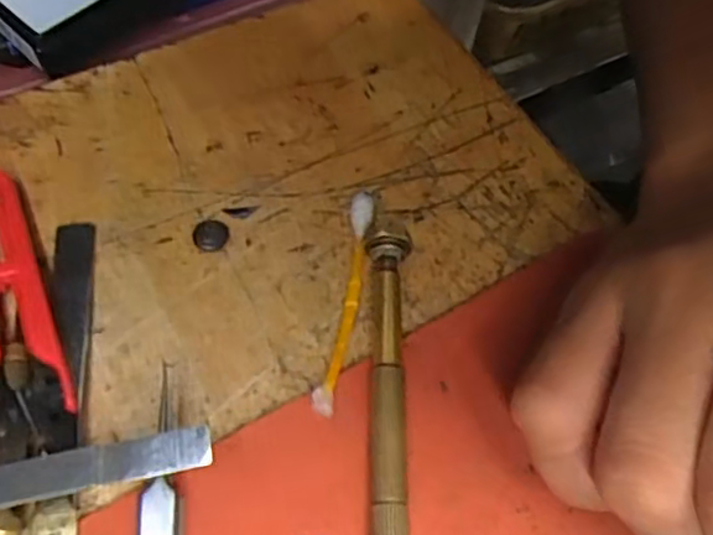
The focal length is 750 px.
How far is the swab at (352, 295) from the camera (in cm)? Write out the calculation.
Edge pixels: (368, 192), (322, 415)
Actual span ≈ 6.4 cm
Span in pixels = √((368 − 322)² + (415 − 192)²) = 228 px
Distance from the camera = focal length × actual span ÷ span in pixels = 750 × 6.4 ÷ 228 = 21.1 cm
